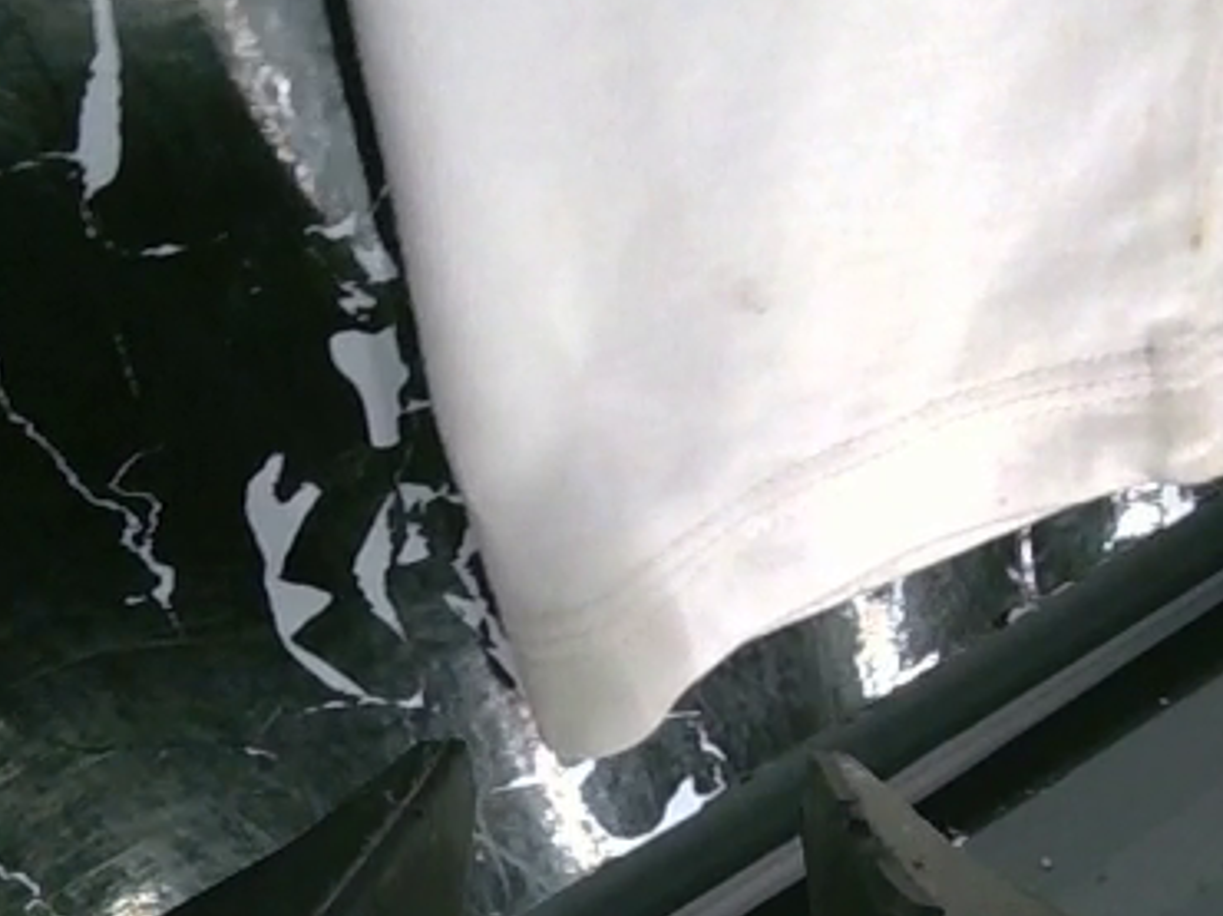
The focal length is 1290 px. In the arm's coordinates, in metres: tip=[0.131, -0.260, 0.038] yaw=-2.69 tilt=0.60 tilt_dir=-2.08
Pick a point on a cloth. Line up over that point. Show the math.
Cloth: pixel (887, 186)
Where the gripper would land: (566, 708)
Offset right in the image ≈ 0.045 m
Offset up in the image ≈ 0.059 m
Image right, in the arm's axes = (cos(yaw), sin(yaw)) = (cos(-2.69), sin(-2.69)) = (-0.900, -0.436)
Image up, in the arm's axes = (-sin(yaw), cos(yaw)) = (0.436, -0.900)
Move = offset right × image right + offset up × image up = 0.045 × (-0.900, -0.436) + 0.059 × (0.436, -0.900) = (-0.015, -0.073) m
Goal = tip + move = (0.131, -0.260) + (-0.015, -0.073) = (0.116, -0.333) m
Length of the move = √((-0.015)² + (-0.073)²) = 0.075 m
Lined up to begin with (within 0.02 m)? 0.075 ≥ 0.02, so no
